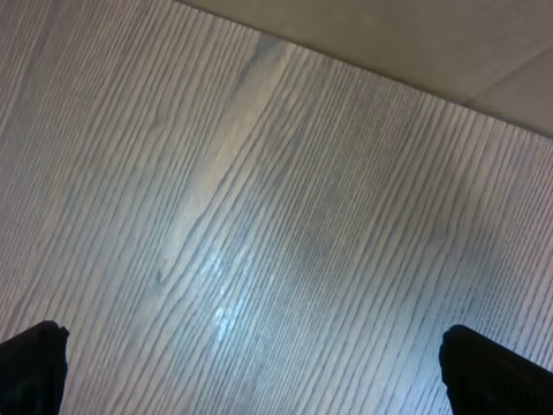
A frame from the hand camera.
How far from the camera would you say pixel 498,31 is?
0.237 metres or so.
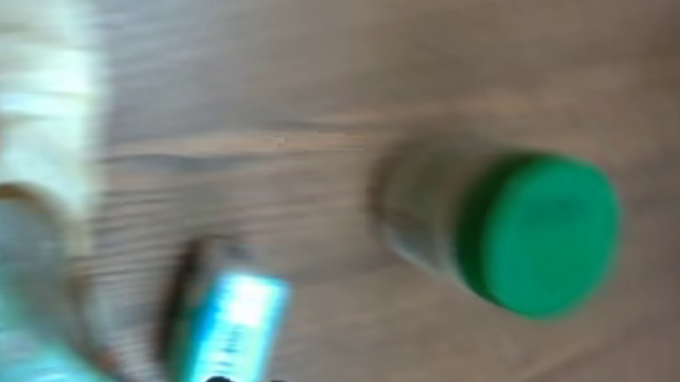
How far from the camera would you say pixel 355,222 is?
0.307 metres or so.
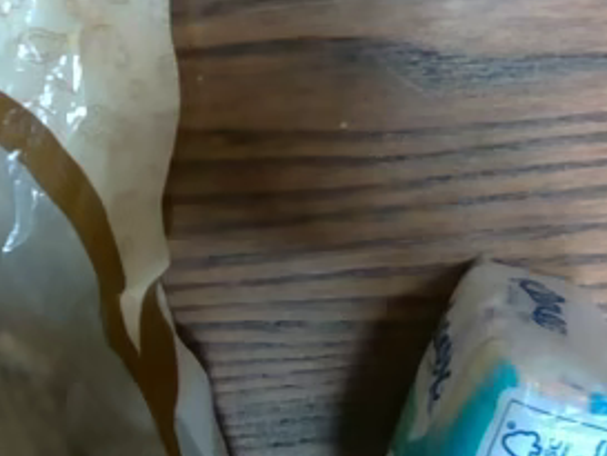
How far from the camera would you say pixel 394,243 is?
0.131 metres or so.
